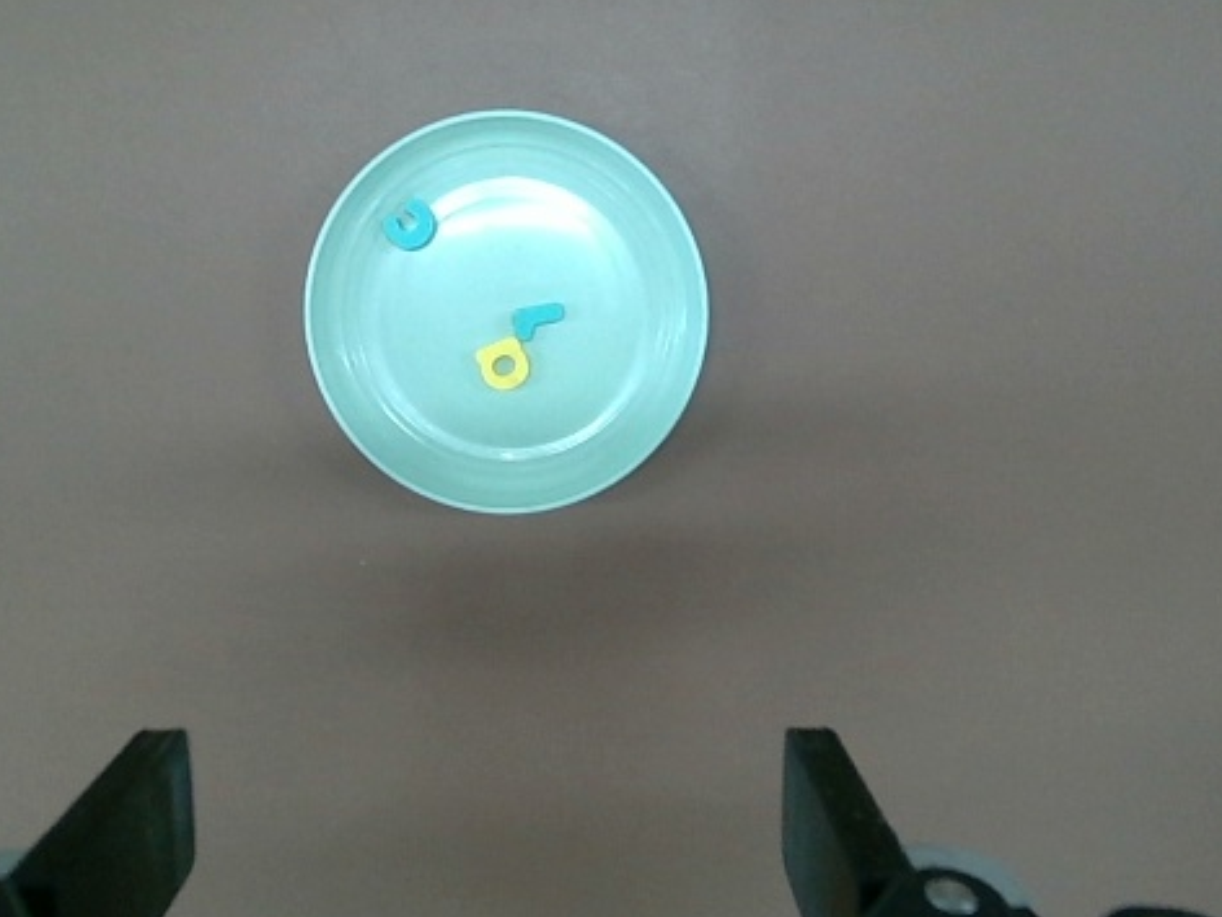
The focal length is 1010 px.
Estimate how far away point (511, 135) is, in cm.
48.9
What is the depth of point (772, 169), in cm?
50.6
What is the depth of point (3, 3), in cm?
50.0
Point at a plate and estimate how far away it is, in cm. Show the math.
Position in the image: (508, 283)
Endpoints: (306, 312), (708, 312)
Size in pixels = 708 - 306 = 402 px
Physical size ≈ 19.7 cm
Distance = focal length × physical size / size in pixels = 1010 × 19.7 / 402 = 49.5 cm
